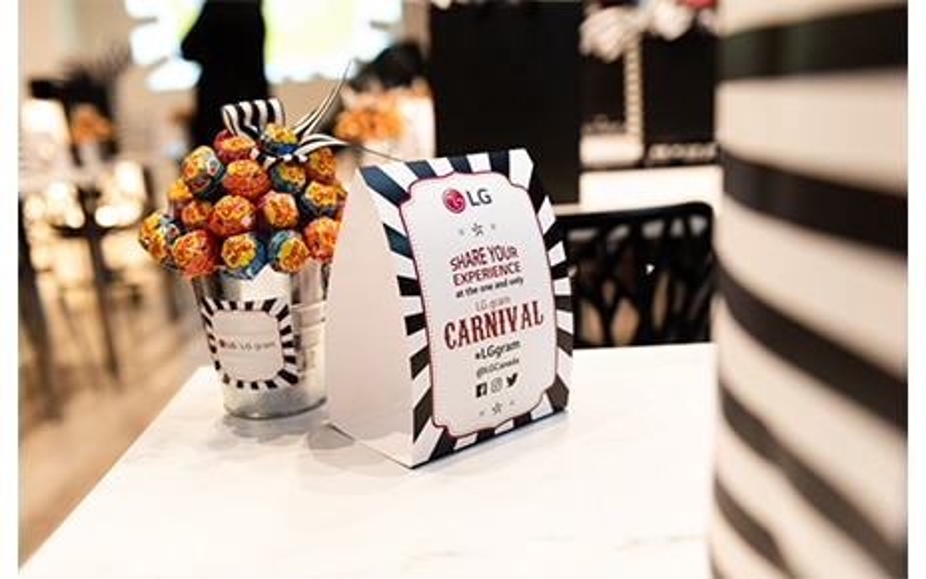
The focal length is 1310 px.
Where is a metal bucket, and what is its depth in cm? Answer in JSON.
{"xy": [266, 338], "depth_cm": 102.4}
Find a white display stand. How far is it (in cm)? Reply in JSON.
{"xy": [446, 306], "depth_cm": 94.4}
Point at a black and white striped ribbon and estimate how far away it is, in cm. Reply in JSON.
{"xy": [274, 114], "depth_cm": 105.5}
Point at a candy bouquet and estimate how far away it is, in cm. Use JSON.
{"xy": [258, 252], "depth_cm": 99.8}
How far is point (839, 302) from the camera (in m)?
0.535
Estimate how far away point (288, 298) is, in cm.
102.3
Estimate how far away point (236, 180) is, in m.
1.001
